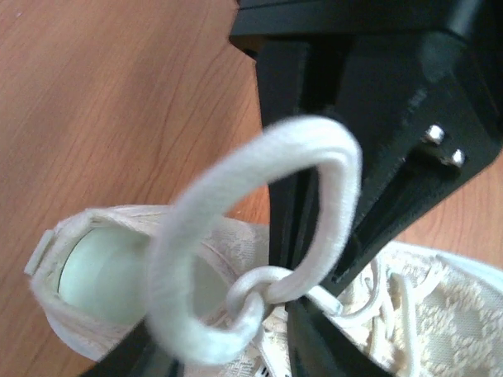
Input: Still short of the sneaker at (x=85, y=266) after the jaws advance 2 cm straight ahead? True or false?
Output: True.
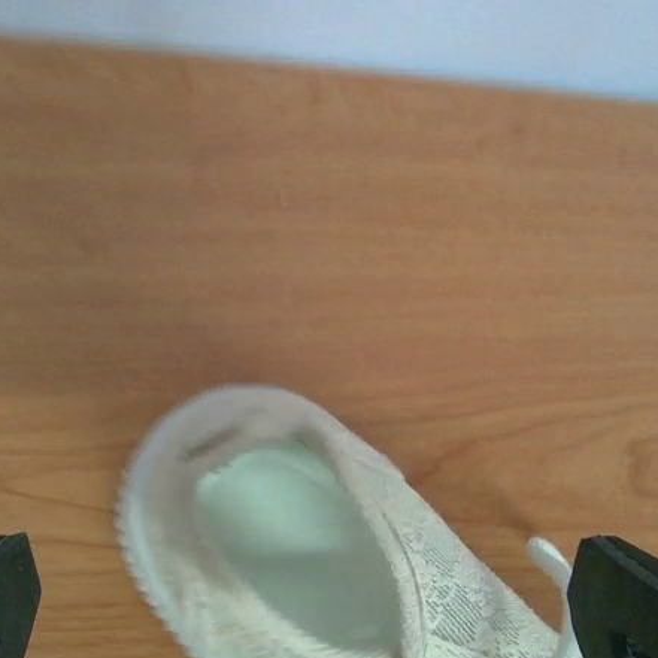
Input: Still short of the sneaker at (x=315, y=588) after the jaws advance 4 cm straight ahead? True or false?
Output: True.
